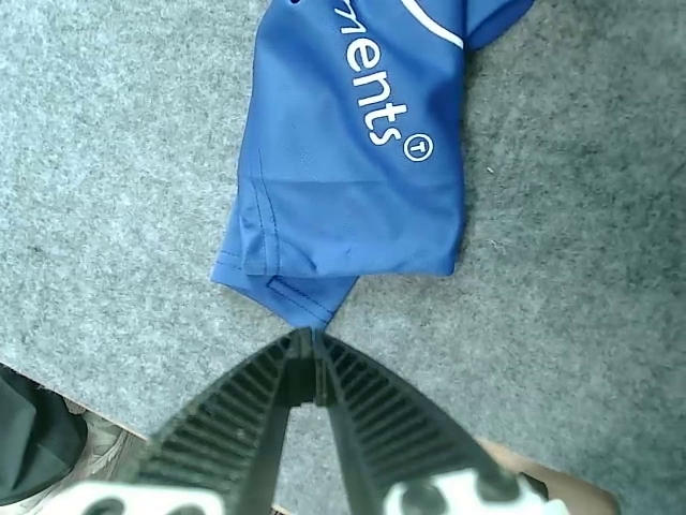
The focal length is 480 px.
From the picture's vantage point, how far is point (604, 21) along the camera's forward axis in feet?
0.729

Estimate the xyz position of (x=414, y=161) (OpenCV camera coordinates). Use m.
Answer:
(0.032, -0.043, 0.215)

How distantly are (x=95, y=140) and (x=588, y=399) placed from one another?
0.297m

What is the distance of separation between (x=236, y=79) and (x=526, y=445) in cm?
24.2

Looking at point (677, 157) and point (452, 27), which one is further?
point (677, 157)

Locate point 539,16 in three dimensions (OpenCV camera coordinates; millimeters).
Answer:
(93, -113, 227)

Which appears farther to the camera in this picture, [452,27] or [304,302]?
[304,302]

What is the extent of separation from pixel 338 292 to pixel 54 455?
0.679 meters

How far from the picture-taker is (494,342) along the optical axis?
0.247m

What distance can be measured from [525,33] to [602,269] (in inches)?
4.65

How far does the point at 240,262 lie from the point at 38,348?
14.9 cm

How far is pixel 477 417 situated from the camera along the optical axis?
251 millimetres

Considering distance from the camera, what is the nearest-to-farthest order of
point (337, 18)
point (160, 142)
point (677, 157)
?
point (337, 18) < point (677, 157) < point (160, 142)

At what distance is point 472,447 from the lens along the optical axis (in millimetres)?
86

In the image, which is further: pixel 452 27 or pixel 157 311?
pixel 157 311

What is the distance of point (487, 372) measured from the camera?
248 millimetres

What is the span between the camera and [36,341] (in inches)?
11.63

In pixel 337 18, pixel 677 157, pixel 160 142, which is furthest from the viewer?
pixel 160 142

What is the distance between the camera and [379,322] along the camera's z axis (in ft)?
0.845

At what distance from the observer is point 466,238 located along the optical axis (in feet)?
0.802

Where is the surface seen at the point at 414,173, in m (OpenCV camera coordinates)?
(0.033, -0.039, 0.218)

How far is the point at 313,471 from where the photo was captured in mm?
275

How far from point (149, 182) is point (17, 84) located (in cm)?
10.0
